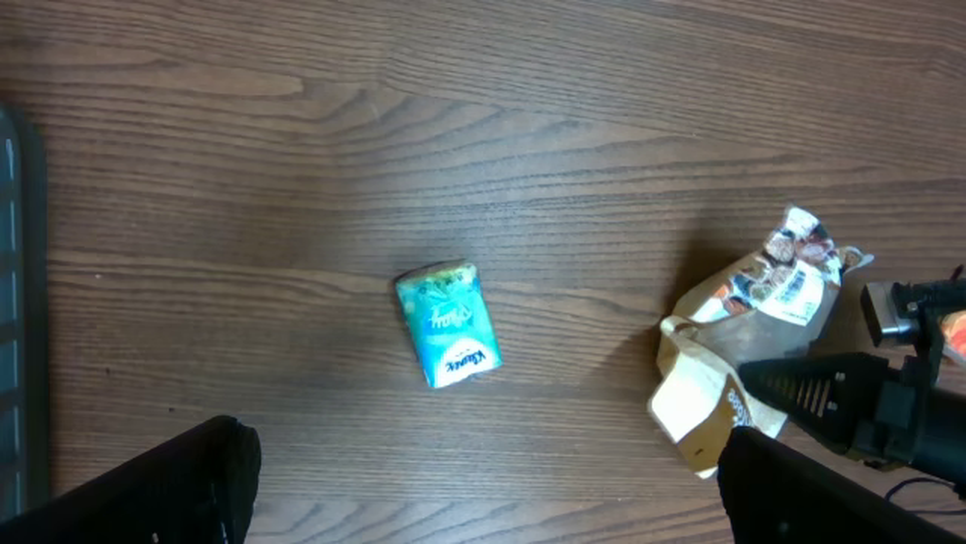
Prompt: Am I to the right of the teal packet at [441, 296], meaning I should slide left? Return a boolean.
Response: True

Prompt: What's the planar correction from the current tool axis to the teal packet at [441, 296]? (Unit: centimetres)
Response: 3 cm to the left / 8 cm down.

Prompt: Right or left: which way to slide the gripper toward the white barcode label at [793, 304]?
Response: Right.

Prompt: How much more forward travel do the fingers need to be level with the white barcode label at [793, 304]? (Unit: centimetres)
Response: 21 cm.

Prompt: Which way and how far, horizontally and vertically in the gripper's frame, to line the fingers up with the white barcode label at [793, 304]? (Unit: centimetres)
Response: 20 cm to the right / 9 cm down.

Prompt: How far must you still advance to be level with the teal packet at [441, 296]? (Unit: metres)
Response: 0.20 m.

